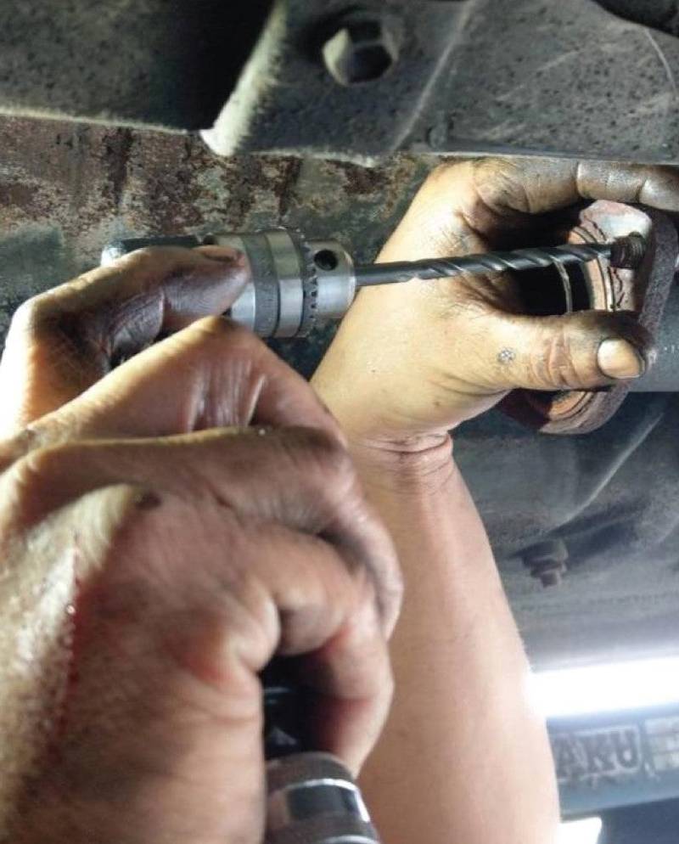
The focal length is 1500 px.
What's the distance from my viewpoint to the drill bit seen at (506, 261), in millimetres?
515

